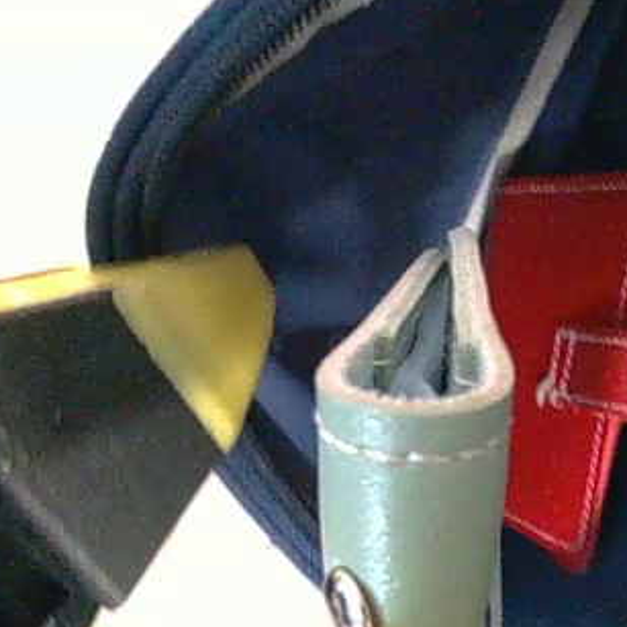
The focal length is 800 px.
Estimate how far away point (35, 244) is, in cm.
77.2
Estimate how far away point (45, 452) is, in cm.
12.9
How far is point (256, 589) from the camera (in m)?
0.778
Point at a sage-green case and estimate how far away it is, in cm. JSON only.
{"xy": [411, 566], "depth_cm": 5.5}
